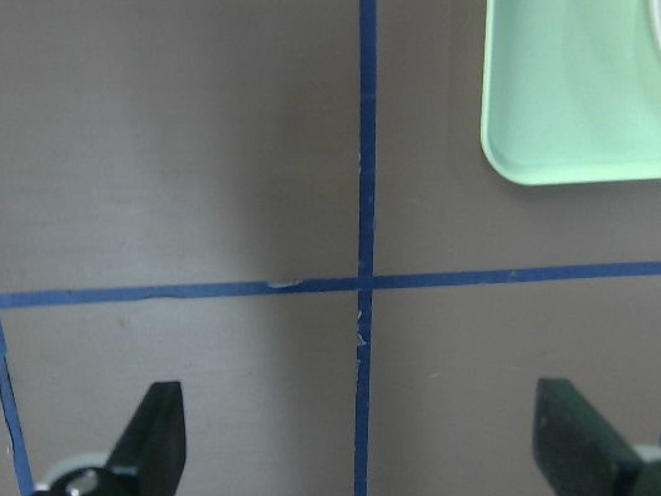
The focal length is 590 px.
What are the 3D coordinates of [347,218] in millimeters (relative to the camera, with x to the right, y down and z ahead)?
(10, -18, 367)

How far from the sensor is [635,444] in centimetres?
45.3

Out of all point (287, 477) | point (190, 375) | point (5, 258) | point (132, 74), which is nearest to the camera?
point (132, 74)

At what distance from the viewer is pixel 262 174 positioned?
13.88 inches

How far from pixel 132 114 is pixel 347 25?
5.21 inches

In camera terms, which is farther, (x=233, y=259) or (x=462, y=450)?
(x=462, y=450)

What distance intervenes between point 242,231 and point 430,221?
0.119 metres

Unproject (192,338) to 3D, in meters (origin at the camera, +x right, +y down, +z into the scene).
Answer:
(-0.090, 0.059, 0.379)

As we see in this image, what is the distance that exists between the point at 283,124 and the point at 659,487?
0.931 ft

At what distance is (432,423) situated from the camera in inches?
16.69

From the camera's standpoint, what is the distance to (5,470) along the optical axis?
0.395m

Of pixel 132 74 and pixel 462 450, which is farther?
pixel 462 450

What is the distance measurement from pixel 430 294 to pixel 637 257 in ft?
0.473

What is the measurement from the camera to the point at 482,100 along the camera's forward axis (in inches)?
13.72

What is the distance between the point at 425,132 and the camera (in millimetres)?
356

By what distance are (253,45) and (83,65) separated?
95mm

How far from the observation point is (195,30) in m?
0.324

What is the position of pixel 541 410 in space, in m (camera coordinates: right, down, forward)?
(0.050, 0.039, 0.140)

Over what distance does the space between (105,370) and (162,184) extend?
13.1cm

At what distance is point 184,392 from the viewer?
398 millimetres

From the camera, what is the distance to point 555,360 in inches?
16.49

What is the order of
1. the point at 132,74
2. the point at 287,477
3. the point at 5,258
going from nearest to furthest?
the point at 132,74 < the point at 5,258 < the point at 287,477

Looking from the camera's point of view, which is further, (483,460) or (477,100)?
(483,460)
